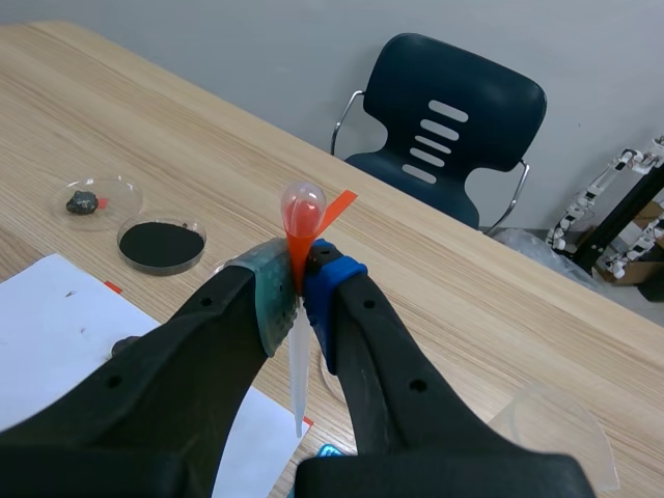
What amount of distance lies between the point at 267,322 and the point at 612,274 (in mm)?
2013

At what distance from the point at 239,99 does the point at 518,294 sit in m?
0.981

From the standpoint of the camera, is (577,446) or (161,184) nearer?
(577,446)

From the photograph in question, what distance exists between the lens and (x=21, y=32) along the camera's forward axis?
68.2cm

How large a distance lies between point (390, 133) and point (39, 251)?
96.0cm

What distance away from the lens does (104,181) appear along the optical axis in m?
0.484

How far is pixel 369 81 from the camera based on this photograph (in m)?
1.061

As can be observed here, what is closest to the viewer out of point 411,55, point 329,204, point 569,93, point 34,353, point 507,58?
point 34,353

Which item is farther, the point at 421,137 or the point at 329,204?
the point at 421,137

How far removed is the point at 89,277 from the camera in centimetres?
38.7

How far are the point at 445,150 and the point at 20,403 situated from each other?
3.500ft

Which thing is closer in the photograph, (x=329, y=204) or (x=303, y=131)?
(x=329, y=204)

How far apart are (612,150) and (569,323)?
1264 mm

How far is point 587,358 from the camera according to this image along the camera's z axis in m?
0.474

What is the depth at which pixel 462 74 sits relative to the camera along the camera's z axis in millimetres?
1005

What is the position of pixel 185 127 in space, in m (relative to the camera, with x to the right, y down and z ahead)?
(-0.228, -0.179, 0.602)

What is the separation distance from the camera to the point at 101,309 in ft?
1.206

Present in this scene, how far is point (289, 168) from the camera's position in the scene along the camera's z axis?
1.943ft

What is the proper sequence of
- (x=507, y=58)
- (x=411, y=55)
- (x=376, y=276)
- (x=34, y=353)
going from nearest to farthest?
(x=34, y=353)
(x=376, y=276)
(x=411, y=55)
(x=507, y=58)

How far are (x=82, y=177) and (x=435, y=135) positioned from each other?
0.885m

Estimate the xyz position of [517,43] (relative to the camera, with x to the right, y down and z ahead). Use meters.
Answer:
(0.493, -0.561, 1.105)

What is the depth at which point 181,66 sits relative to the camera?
1.115 meters

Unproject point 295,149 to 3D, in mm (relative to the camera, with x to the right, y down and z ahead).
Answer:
(-67, -151, 631)
